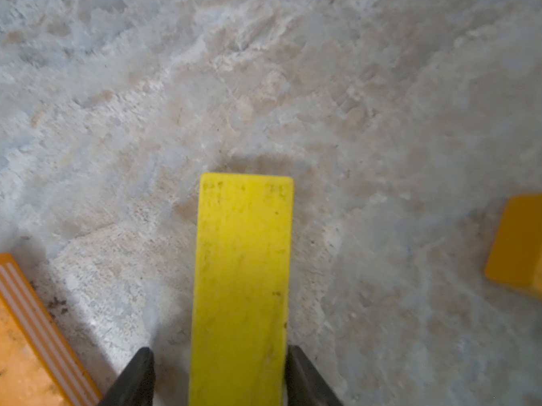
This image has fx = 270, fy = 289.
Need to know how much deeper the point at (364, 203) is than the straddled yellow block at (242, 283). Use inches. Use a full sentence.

Along the depth axis, the point at (364, 203) lies beyond the straddled yellow block at (242, 283) by 1 in.

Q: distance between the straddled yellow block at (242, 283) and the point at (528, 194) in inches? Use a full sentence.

The distance separating the straddled yellow block at (242, 283) and the point at (528, 194) is roughly 4 in.

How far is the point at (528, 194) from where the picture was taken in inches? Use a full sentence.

In camera coordinates, the point at (528, 194) has a depth of 5 in.

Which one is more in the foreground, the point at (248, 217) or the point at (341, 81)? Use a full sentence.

Looking at the point at (248, 217) and the point at (341, 81), the camera sits closer to the point at (248, 217).

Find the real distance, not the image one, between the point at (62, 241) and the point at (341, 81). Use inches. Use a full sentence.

Taking depth into account, the point at (62, 241) and the point at (341, 81) are 5 in apart.

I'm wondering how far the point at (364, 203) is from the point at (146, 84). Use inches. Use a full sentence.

The estimated distance from the point at (364, 203) to the point at (146, 84) is 4 in.

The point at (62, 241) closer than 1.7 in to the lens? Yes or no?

No

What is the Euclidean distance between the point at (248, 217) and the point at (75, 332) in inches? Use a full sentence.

Between the point at (248, 217) and the point at (75, 332), the distance is 3 in.

